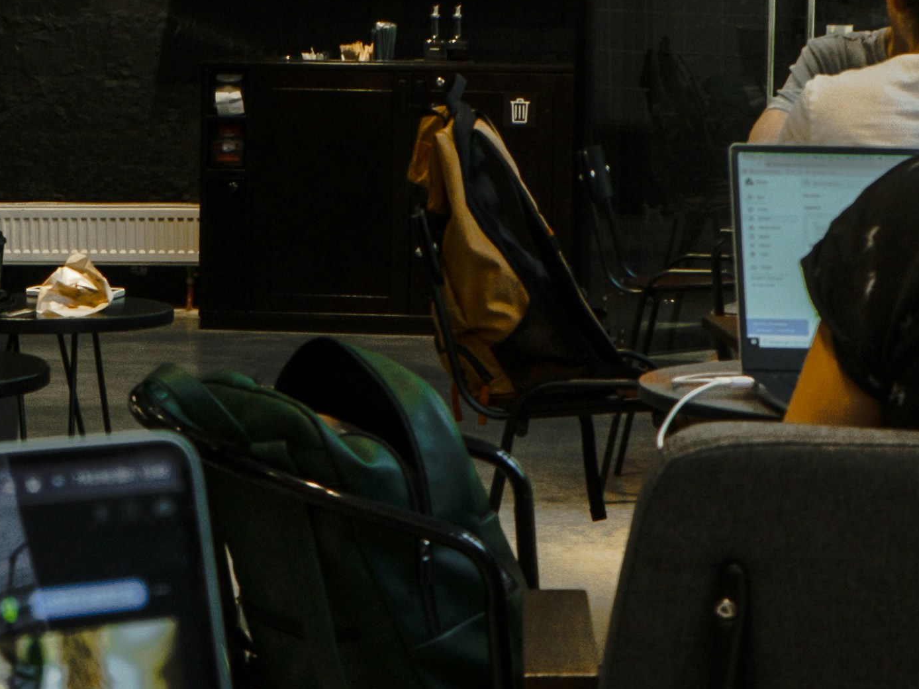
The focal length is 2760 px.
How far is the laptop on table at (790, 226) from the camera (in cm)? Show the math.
Edges: (916, 154), (778, 408)
True size ≈ 39.2 cm
Size in the image = sqrt((916 - 778)^2 + (408 - 154)^2) = 289 px
Depth = focal length * true size / size in the image = 2760 * 39.2 / 289 = 374.4 cm
